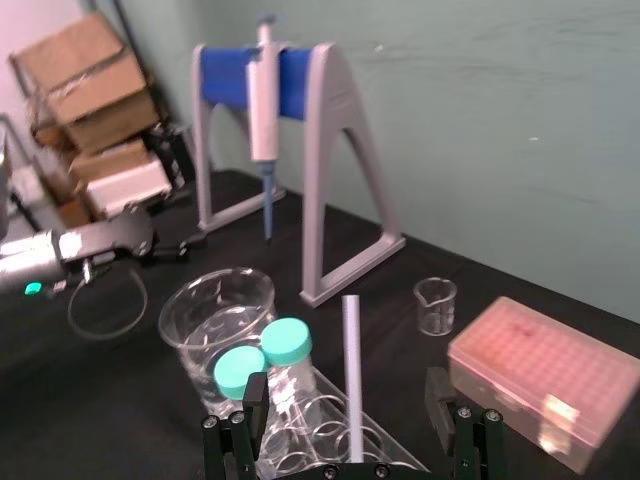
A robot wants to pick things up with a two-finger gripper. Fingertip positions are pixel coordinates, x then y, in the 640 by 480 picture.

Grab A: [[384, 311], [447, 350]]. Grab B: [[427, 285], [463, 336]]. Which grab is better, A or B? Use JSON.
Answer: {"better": "B", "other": "slips"}

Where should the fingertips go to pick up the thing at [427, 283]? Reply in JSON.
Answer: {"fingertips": [[405, 310], [465, 312]]}

